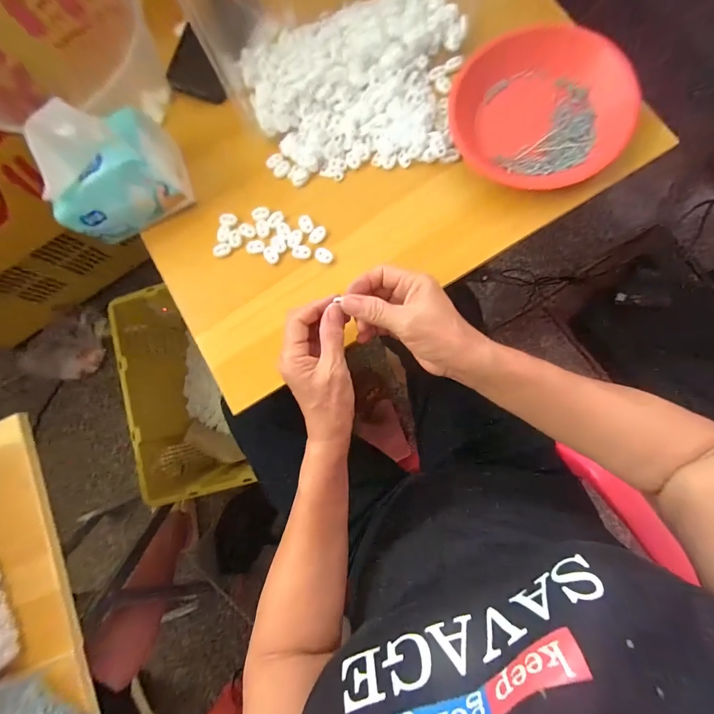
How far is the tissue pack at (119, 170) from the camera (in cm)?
38.1
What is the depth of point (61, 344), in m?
0.937
